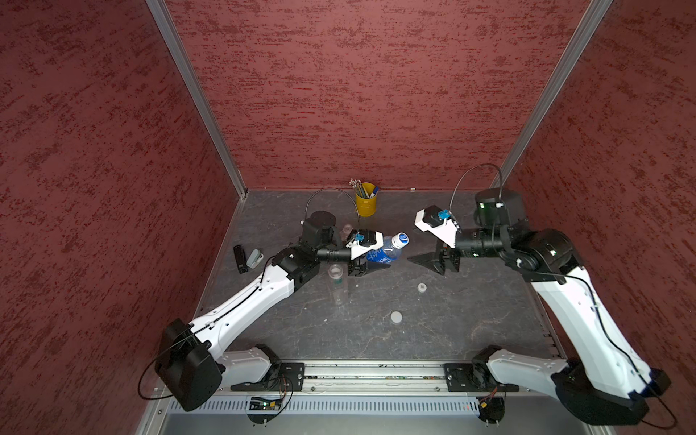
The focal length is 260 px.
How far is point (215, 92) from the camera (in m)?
0.912
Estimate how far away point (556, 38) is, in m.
0.784
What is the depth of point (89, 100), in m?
0.548
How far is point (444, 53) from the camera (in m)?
0.811
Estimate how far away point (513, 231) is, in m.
0.437
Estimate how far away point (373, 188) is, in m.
1.087
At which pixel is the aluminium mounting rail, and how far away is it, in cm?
(308, 377), 76.5 cm
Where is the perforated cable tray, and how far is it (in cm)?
(360, 406), 71.6 cm
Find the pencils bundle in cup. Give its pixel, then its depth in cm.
(358, 186), 101.6 cm
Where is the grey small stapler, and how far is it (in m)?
(256, 257), 0.970 m
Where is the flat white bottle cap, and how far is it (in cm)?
(396, 317), 86.7 cm
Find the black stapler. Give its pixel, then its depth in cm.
(240, 256), 97.1 cm
